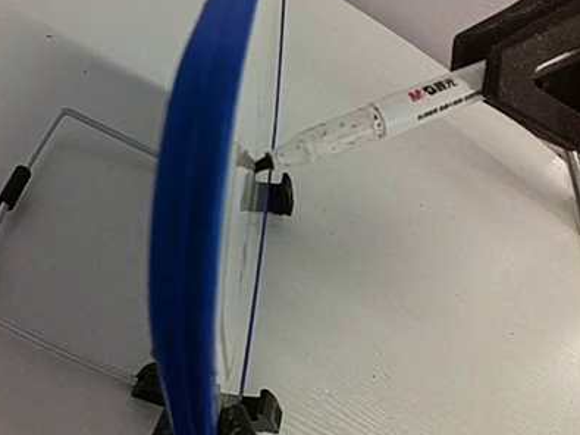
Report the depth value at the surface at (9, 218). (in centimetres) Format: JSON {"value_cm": 25.2}
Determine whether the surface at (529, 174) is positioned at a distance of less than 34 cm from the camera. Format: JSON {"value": false}
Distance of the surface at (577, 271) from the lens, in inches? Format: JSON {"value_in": 20.6}
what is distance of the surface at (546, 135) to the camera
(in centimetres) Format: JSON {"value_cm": 14.0}
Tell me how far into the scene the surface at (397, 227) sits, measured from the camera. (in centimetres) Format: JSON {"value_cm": 41.0}
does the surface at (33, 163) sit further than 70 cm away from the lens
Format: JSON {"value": false}
